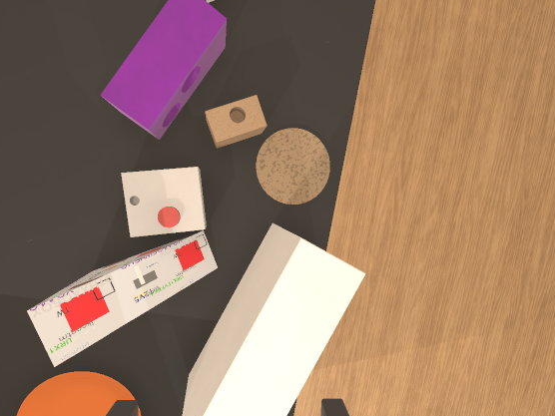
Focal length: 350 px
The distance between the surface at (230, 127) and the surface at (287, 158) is 0.097 meters.
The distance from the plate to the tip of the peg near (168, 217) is 0.007 meters.
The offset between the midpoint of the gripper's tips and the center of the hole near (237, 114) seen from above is 0.182 meters.
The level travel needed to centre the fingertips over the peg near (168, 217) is 0.089 meters.
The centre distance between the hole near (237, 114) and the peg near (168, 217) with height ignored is 0.141 meters.
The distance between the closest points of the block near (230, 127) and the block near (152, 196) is 0.034 meters.
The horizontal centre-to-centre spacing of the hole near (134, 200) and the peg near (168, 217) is 0.042 meters.
